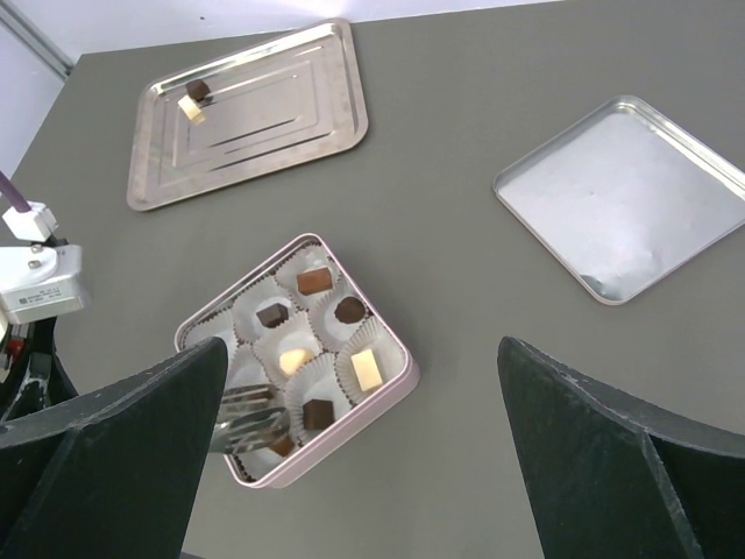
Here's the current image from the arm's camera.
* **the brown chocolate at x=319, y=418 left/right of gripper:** left
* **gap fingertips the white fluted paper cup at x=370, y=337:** 292 mm
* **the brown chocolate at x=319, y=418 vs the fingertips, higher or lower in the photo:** lower
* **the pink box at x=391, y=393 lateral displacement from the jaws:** 21 mm right
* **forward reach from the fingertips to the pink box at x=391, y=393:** 101 mm
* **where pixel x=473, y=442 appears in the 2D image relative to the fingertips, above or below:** below
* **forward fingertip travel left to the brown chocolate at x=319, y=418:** 93 mm
